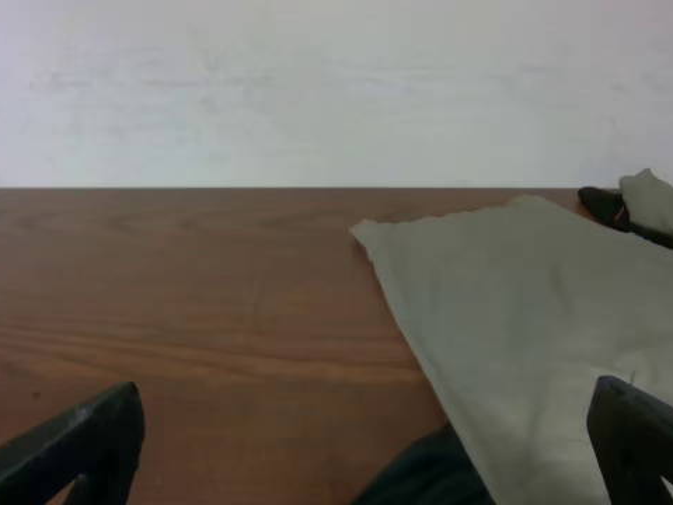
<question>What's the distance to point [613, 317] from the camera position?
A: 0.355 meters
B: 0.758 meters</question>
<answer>A</answer>
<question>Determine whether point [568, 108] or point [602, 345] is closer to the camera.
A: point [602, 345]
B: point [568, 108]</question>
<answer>A</answer>
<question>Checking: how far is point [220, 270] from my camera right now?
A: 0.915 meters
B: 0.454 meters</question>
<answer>B</answer>
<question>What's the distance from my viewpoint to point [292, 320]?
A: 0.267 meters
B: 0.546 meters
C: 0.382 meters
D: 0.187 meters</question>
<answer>C</answer>
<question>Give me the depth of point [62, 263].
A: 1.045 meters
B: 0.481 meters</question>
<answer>B</answer>
